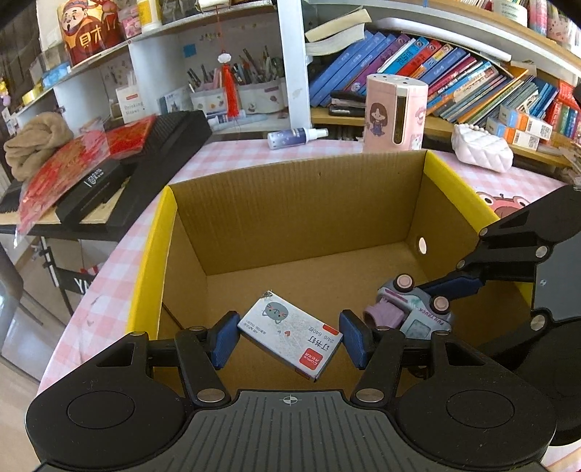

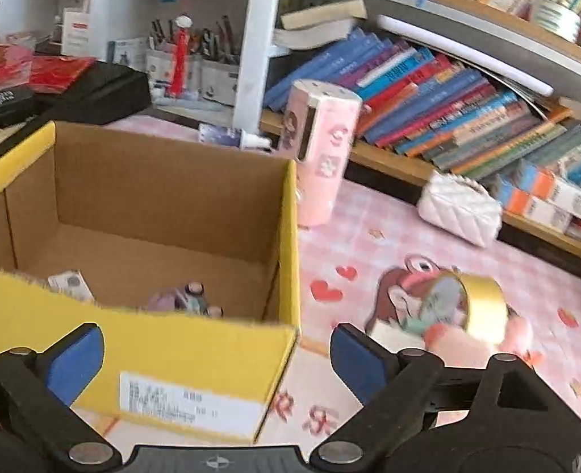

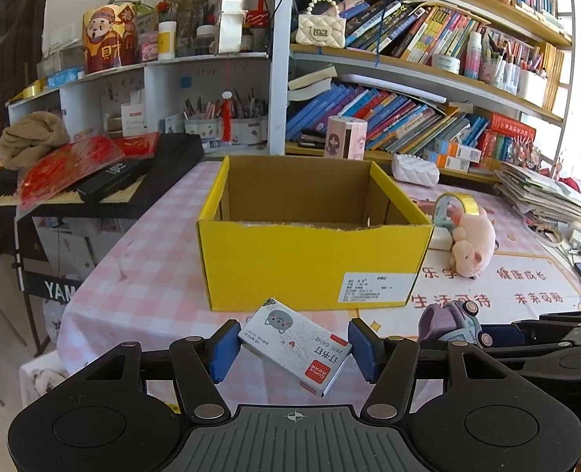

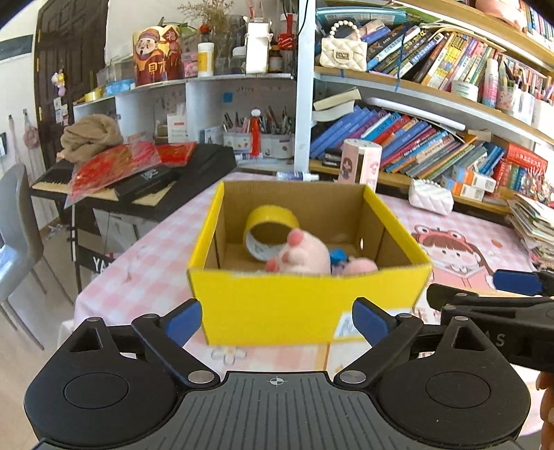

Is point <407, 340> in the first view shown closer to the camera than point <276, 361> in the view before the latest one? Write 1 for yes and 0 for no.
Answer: 1
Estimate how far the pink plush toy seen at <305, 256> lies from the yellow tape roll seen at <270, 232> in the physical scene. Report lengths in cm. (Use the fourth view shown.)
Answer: 14.8 centimeters
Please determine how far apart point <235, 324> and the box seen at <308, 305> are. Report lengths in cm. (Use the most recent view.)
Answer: 7.7 centimeters
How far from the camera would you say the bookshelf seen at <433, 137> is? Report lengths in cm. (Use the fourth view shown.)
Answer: 62.3 centimeters
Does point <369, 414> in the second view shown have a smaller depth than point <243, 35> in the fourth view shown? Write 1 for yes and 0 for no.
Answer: 1
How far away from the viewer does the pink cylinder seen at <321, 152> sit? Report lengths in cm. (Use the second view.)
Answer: 46.6 centimeters
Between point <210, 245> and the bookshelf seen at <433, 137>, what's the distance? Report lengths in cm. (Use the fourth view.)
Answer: 70.3 centimeters
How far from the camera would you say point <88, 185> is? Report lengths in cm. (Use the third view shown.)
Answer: 53.2 centimeters
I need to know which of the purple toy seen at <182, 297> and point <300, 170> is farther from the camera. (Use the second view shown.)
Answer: point <300, 170>
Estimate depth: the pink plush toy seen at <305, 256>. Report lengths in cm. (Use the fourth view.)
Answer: 30.5 centimeters
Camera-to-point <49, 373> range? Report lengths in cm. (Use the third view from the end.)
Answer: 8.8 centimeters
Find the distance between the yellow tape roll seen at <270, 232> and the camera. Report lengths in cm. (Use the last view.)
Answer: 44.3 centimeters
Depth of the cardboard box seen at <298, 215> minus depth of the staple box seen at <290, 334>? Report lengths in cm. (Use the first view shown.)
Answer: 10.9 centimeters
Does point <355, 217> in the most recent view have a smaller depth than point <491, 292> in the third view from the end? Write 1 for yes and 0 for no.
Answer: 0
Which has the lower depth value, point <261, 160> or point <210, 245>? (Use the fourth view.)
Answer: point <210, 245>
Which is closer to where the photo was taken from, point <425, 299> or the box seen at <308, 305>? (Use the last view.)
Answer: the box seen at <308, 305>
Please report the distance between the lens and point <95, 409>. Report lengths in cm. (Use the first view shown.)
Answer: 4.5 centimeters
